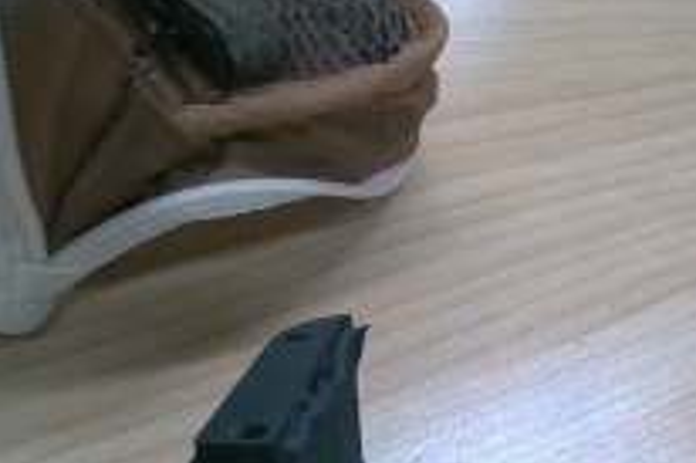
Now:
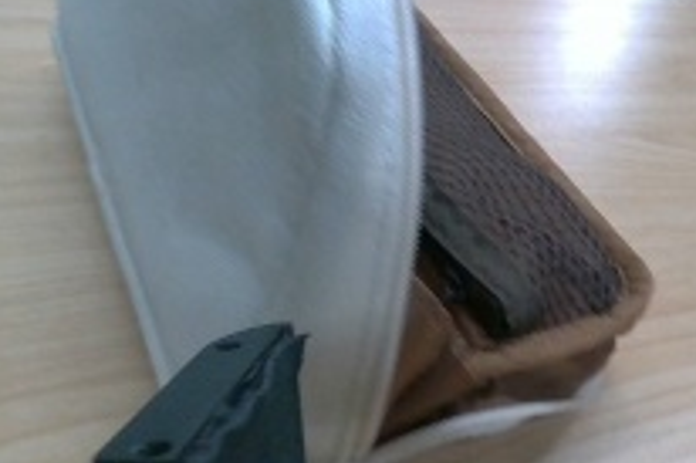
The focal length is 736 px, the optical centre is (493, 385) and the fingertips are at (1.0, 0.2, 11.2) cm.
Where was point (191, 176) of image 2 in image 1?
out of view
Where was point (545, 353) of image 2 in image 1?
[294, 103]
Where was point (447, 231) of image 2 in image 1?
out of view
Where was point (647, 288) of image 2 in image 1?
[439, 32]
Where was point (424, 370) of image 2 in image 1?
[104, 118]
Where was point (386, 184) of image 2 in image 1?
out of view
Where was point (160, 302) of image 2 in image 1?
out of view
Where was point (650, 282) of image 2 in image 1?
[445, 28]
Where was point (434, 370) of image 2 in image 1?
[118, 118]
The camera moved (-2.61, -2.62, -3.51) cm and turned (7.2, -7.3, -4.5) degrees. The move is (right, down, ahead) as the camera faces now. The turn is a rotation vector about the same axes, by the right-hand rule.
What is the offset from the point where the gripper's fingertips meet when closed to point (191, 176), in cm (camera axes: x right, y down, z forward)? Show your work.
In image 1: out of view, so can't triangulate
Depth by eye ≈ 15.6 cm
Right of the camera = (x - centre x) * depth / focal length = (191 - 493) * 15.6 / 736 = -6.4 cm
Down from the camera = (y - centre y) * depth / focal length = (176 - 385) * 15.6 / 736 = -4.4 cm
From the fingertips = (right, down, depth) - fingertips = (-6.4, -4.4, 15.6) - (1.0, 0.2, 11.2) = (-7.4, -4.6, 4.4) cm
Would closing now pinch that exact spot? no
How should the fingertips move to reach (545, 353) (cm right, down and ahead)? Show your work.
In image 1: (294, 103)
Lens distortion: small
Without the rotation = (294, 103) rotated by (-7.2, 7.3, 4.5) degrees = (415, 200)
Disparity in y = 200 - 353 = -153 px
Pixels from centre = 200 - 385 = -185 px
Depth = (focal length * move down - pixels from centre * move ahead) / disparity = (736 * (-2.62) - (-185) * (-3.51)) / (-153) = (-1928.32 - 649.35) / (-153) = -2577.67 / (-153) = 16.8 cm
Right of the camera = (x - centre x) * depth / focal length = (545 - 493) * 16.8 / 736 = 1.2 cm
Down from the camera = (y - centre y) * depth / focal length = (353 - 385) * 16.8 / 736 = -0.7 cm
From the fingertips = (right, down, depth) - fingertips = (1.2, -0.7, 16.8) - (1.0, 0.2, 11.2) = (0.2, -0.9, 5.6) cm
Would closing now pinch that exact spot? no
